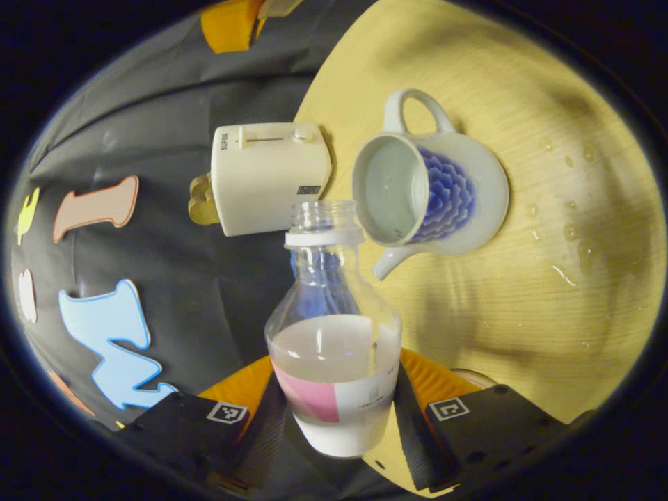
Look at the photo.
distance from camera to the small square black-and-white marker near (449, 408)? 6 centimeters
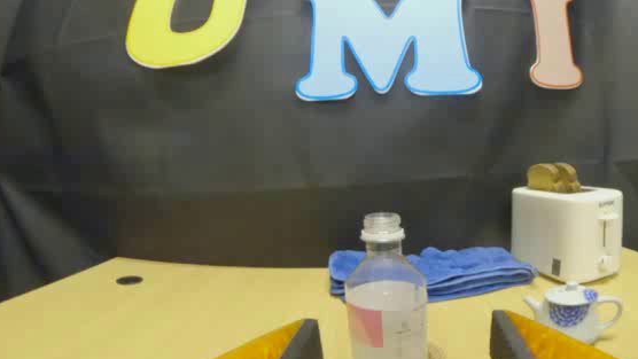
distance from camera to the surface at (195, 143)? 56 centimeters
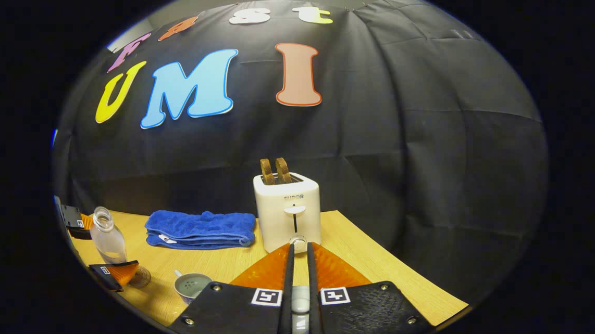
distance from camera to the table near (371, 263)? 23 centimeters
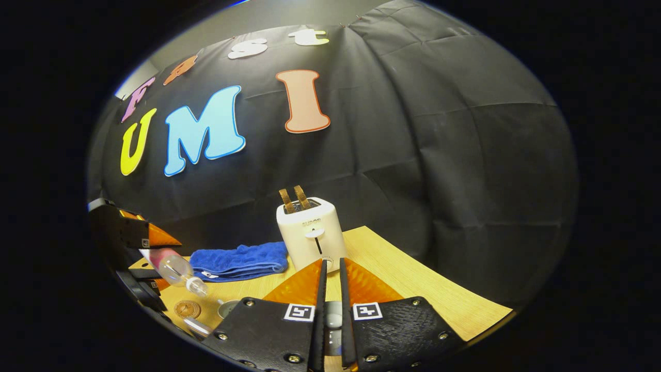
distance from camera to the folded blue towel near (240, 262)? 36 centimeters
